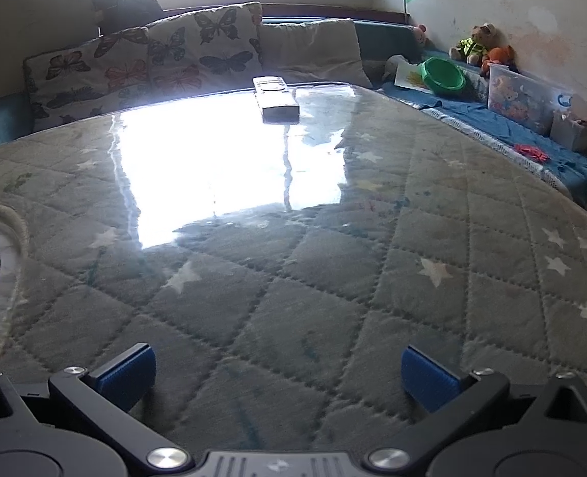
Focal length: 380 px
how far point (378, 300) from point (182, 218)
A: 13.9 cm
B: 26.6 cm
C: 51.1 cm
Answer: A
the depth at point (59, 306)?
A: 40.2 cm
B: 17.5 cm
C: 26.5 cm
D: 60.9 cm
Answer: B
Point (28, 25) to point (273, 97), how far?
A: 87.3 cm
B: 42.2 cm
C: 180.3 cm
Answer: C
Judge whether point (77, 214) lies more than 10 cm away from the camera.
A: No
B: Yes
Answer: B
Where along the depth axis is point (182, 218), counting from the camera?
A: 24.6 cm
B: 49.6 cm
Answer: A
